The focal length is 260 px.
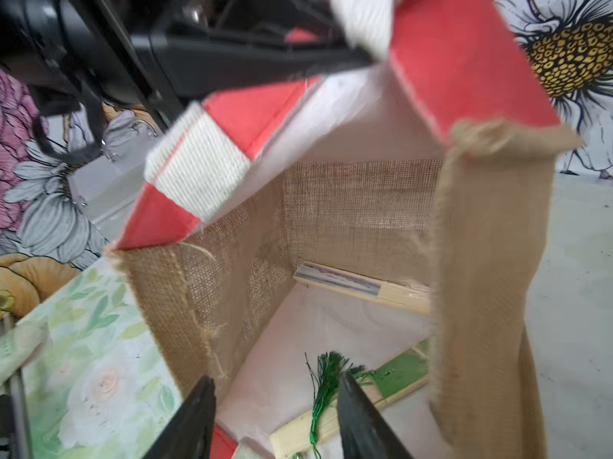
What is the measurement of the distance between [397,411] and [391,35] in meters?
0.276

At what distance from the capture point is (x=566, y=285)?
0.303 meters

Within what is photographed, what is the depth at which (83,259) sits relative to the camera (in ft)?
1.749

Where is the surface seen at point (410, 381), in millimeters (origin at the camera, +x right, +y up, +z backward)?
(99, -139, -259)

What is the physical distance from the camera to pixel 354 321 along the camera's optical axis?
0.310m

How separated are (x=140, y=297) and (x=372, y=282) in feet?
0.879

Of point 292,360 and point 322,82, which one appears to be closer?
point 322,82

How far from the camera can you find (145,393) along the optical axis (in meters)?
0.295

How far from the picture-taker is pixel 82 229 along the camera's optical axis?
1.700 ft

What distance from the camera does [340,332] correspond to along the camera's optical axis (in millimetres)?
303

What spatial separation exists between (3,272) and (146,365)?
16.03 inches

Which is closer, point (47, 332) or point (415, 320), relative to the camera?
point (415, 320)

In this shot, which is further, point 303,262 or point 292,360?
point 303,262

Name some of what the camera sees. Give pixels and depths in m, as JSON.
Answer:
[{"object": "green-tasselled fan", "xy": [392, 377], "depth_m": 0.262}, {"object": "paler fan", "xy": [361, 288], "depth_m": 0.330}]

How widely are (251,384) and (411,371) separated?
0.168 meters

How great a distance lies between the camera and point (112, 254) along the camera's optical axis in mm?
111

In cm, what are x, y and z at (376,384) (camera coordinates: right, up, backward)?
(6.8, -14.4, -26.0)

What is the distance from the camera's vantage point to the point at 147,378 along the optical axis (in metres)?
0.308
